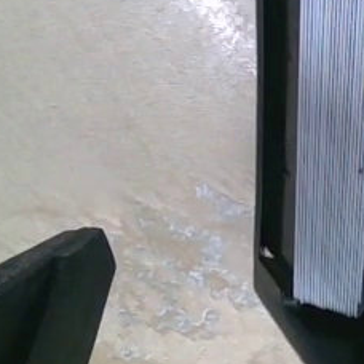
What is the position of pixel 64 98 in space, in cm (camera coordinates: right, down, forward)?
(-3.9, -2.9, 25.0)

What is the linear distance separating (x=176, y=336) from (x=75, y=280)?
0.471 ft

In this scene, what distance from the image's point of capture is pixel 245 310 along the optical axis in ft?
0.841

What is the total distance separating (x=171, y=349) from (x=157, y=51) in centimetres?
11.9

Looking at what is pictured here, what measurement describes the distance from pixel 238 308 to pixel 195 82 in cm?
8.6

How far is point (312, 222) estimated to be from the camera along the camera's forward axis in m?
0.166

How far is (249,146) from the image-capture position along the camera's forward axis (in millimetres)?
228

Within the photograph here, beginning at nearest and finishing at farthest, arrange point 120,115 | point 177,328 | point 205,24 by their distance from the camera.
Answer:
point 205,24, point 120,115, point 177,328

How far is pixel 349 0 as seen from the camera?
0.466 feet

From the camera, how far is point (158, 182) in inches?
9.80

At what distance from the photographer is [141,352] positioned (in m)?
0.286

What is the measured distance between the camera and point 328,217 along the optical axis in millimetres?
163

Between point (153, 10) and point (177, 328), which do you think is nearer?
point (153, 10)

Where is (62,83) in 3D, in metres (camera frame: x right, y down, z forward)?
(-0.039, -0.034, 0.248)

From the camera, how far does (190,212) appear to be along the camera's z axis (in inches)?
9.79

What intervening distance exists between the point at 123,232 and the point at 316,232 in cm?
11.2

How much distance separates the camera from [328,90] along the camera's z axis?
15.3 cm

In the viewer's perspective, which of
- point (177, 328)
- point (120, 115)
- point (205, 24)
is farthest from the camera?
point (177, 328)

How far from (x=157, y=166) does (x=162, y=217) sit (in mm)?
20

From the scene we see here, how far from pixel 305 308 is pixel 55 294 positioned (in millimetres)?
74

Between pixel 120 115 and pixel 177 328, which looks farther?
pixel 177 328

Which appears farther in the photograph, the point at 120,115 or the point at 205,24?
the point at 120,115

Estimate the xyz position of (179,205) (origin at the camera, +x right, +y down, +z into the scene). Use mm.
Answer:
(0, 8, 249)
